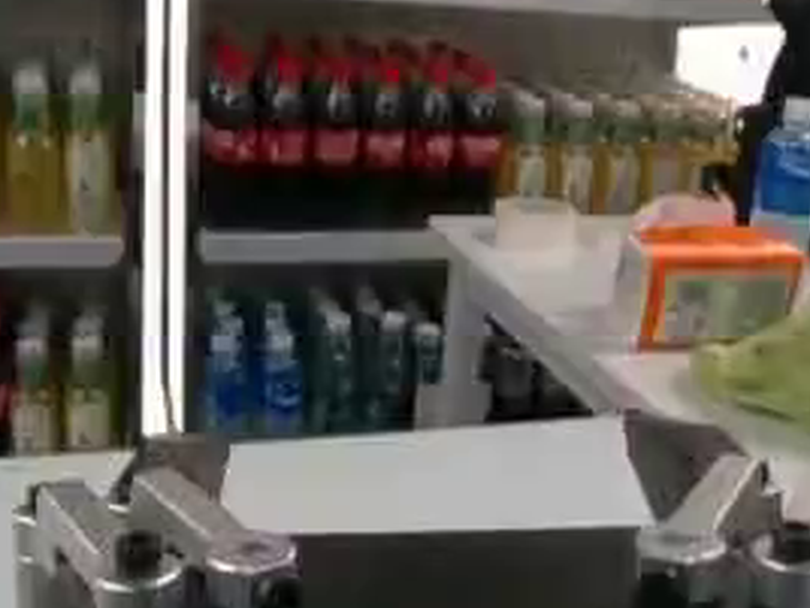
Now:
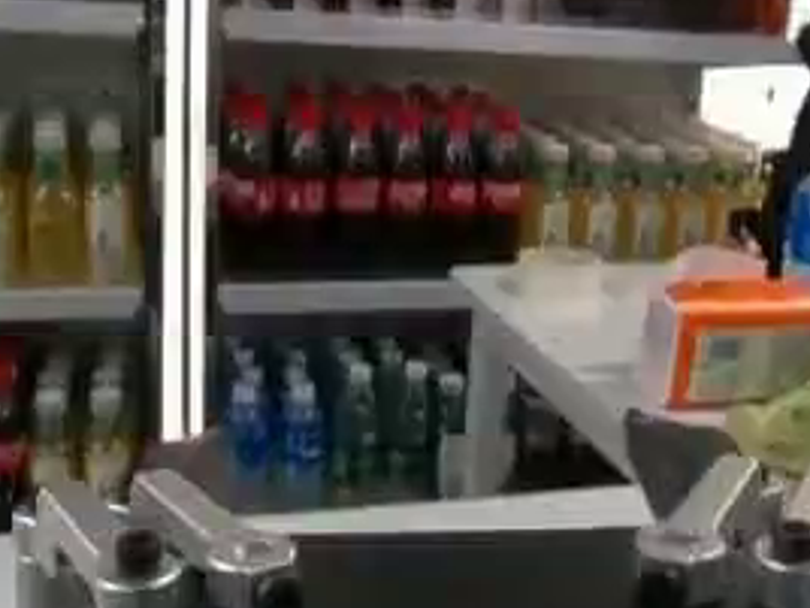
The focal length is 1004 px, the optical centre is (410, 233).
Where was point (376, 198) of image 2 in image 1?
[354, 149]
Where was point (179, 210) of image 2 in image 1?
[159, 160]
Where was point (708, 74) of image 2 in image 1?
[684, 32]
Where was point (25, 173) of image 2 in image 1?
[5, 122]
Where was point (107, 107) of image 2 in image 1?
[88, 57]
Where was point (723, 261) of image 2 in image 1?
[694, 209]
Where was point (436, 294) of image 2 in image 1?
[413, 245]
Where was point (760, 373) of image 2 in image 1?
[726, 316]
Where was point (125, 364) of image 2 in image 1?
[105, 313]
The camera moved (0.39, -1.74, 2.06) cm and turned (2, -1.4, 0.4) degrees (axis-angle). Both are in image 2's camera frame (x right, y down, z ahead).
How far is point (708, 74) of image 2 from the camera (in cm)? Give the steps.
In image 1: (684, 32)
Lens distortion: small
With the camera's turn undone = (684, 32) rotated by (-2, 1.4, -0.4) degrees = (707, 65)
Disparity in y = 65 - 74 = -9 px, too small to triangulate
Depth by eye ~ 181.6 cm
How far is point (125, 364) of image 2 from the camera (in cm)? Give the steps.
In image 1: (105, 313)
Lens distortion: small
With the camera's turn undone = (105, 313) rotated by (-2, 1.4, -0.4) degrees = (131, 350)
Disparity in y = 350 - 364 = -14 px
Pixels from centre = 350 - 233 = 117 px
Depth = (focal length * move down - pixels from centre * move ahead) / disparity = (1004 * (-1.74) - 117 * 2.06) / (-14) = (-1746.96 - 241.02) / (-14) = -1987.98 / (-14) = 142.0 cm
